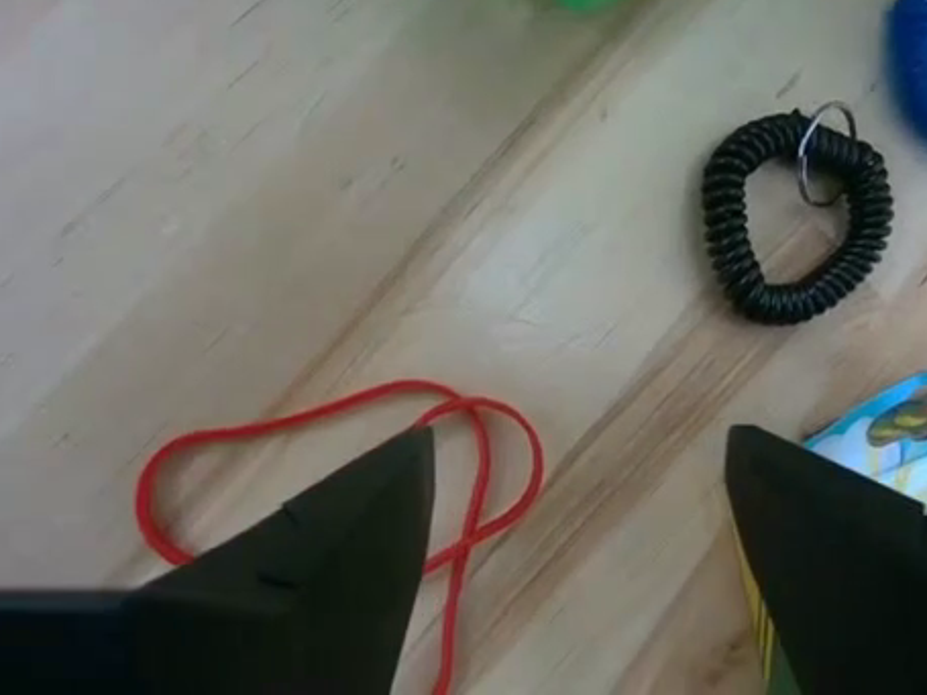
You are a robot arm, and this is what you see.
What forward advance puts the fingertips level with the black coil? Answer in a sentence.

For the fingertips to be even with the black coil, the arm must advance 49 mm.

Tell me whether the black coil sits left of the fingers.

no

State the up/down offset of the black coil from the gripper's pointing line in the gripper frame. Answer in a sentence.

For the arm to point straight at the black coil, its up/down shift in the gripper's own frame is 10 mm up.

